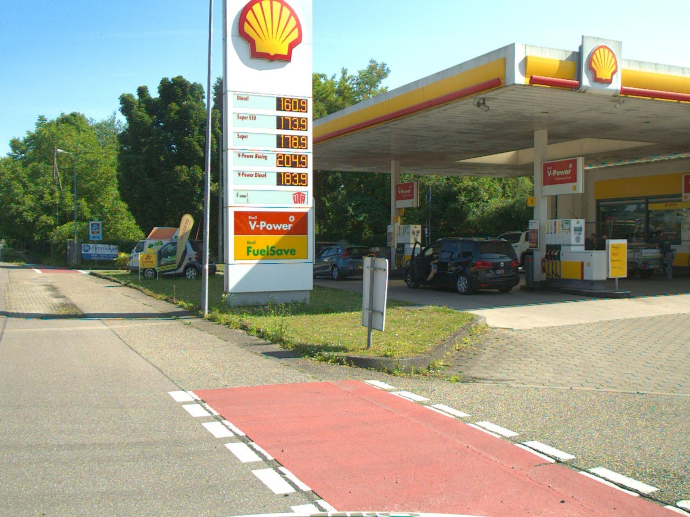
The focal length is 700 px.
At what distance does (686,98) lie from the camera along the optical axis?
17.4 metres

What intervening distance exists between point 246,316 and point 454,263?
8.77m

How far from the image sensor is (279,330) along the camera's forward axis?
11.2m

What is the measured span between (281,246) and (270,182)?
1402 mm

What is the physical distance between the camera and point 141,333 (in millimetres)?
12470

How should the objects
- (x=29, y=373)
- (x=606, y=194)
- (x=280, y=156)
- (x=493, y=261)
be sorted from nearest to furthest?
(x=29, y=373), (x=280, y=156), (x=493, y=261), (x=606, y=194)

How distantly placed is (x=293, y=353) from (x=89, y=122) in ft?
225

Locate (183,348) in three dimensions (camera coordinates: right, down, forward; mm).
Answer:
(-2463, 1309, 10597)

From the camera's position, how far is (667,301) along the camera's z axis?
18.1 meters

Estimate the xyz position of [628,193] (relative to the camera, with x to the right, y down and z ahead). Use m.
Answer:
(12.60, -2.76, 31.28)

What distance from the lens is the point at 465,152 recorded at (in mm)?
27294

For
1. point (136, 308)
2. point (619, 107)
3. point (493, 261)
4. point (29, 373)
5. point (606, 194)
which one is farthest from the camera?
point (606, 194)

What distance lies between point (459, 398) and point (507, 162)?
2569cm

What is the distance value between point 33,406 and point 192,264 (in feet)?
65.4

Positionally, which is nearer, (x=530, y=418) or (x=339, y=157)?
(x=530, y=418)

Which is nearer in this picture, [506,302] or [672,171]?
[506,302]

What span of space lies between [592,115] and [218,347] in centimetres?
1328

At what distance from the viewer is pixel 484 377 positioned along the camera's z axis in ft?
31.3

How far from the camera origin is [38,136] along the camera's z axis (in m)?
65.7

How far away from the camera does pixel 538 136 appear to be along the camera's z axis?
72.0ft

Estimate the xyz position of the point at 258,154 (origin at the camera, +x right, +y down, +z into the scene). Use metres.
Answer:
(-1.93, -2.23, 15.55)

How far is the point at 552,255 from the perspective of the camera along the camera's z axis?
21.3 metres

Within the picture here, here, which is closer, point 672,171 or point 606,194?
point 672,171
